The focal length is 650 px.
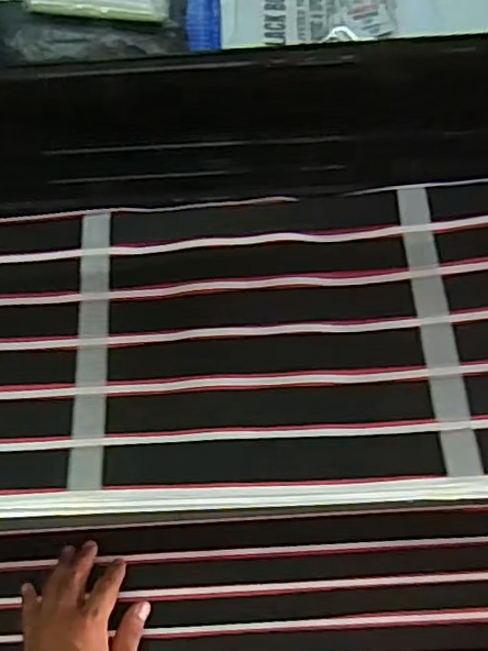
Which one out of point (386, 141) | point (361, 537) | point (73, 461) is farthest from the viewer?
point (361, 537)

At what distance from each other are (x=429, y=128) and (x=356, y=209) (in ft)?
0.274

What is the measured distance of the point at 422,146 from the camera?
49.7 centimetres

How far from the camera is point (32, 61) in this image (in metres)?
0.451

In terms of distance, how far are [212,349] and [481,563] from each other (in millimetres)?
427

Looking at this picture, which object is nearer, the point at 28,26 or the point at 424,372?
the point at 424,372

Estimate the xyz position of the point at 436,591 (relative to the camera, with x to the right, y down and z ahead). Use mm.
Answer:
(196, 274, 667)

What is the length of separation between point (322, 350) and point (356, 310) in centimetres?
3.5

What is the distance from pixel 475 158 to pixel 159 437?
29.6 cm

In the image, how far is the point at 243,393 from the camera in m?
0.416

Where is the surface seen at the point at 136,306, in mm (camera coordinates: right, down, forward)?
(-73, -12, 436)

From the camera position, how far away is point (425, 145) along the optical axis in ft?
1.625

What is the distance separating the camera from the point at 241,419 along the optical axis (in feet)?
1.352

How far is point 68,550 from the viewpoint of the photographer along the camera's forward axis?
2.052ft

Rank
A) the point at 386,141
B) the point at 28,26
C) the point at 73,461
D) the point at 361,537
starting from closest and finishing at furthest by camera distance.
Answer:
the point at 73,461
the point at 28,26
the point at 386,141
the point at 361,537

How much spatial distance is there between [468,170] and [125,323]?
26.8cm

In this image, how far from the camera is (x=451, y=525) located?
691mm

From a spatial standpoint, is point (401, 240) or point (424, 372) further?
point (401, 240)

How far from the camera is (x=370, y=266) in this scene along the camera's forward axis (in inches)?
17.76

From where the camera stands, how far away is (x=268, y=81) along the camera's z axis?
0.502 m

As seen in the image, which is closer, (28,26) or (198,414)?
(198,414)

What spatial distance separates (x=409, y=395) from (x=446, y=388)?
22 mm

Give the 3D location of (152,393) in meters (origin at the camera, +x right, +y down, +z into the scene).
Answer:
(-0.058, 0.044, 0.404)
